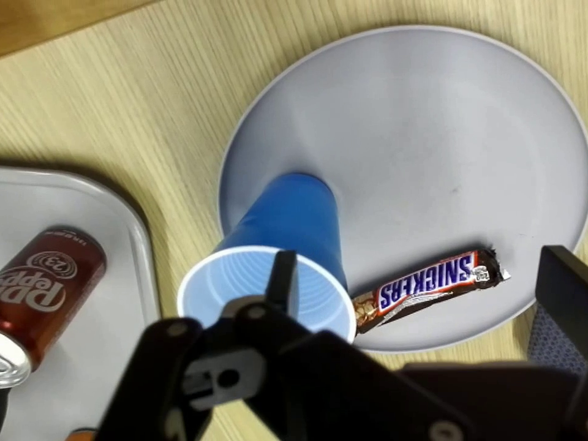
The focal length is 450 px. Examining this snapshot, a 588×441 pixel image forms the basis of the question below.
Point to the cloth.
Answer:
(557, 340)

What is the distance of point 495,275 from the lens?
319 mm

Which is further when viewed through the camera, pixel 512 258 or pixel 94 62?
pixel 512 258

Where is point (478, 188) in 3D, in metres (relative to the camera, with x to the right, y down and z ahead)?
(0.132, -0.023, 0.310)

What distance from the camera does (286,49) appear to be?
0.278 metres

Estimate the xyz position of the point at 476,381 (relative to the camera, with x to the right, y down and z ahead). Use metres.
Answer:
(0.036, 0.032, 0.087)

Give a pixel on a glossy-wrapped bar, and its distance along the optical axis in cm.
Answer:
[428, 288], 32.7 cm

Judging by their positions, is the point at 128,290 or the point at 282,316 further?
the point at 128,290

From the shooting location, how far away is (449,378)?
0.088 m

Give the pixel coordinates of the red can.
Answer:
(30, 300)

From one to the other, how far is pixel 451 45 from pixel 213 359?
233mm

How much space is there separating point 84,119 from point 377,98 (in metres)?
0.198

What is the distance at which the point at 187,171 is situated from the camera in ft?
1.082

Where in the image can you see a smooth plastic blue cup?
(300,224)

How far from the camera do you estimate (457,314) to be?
14.50 inches

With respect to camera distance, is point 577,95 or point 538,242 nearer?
point 577,95

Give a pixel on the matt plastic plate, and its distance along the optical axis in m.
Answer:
(446, 140), 0.294 m

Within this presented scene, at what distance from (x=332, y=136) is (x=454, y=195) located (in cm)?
9.8

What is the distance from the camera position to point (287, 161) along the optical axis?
0.314m

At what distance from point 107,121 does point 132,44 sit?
0.189 feet

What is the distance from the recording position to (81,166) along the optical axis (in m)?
0.336

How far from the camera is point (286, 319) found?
0.110m
